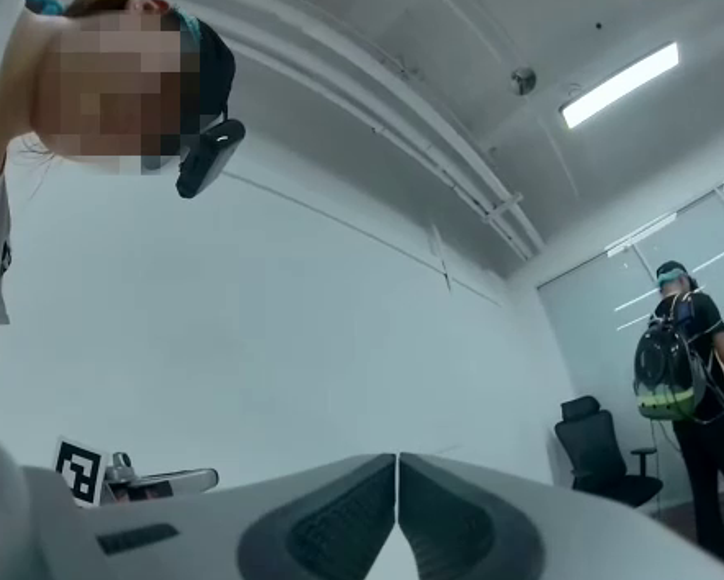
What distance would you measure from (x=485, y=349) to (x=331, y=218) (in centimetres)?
121.3

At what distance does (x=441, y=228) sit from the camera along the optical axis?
200.8 cm

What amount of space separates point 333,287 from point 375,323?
0.748 feet

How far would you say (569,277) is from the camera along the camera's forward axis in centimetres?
185.4

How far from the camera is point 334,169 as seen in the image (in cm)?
152.7

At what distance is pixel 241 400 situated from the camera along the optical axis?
592mm

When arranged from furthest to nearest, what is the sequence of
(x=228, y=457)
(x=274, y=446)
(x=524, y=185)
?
(x=524, y=185) → (x=274, y=446) → (x=228, y=457)

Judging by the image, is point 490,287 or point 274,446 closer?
point 274,446

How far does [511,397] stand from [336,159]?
1.975 m

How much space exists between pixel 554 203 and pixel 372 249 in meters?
2.204

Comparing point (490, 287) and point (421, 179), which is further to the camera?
point (421, 179)

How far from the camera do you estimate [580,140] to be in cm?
168.2

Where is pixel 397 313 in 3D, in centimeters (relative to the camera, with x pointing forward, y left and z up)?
(112.4, -16.1, -10.7)

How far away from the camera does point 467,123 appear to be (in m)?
1.980

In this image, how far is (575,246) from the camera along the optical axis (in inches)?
73.02

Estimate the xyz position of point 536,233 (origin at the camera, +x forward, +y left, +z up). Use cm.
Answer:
(195.3, -157.0, 57.7)

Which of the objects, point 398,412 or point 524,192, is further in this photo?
point 524,192

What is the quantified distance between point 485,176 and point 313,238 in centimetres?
129.2

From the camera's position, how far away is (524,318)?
209.9cm

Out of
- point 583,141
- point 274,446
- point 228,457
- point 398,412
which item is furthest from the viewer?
point 583,141

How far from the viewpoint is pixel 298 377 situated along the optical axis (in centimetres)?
71.6

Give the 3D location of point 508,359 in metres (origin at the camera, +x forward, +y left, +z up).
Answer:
(1.588, -1.088, -0.496)

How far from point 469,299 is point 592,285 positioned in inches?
49.81
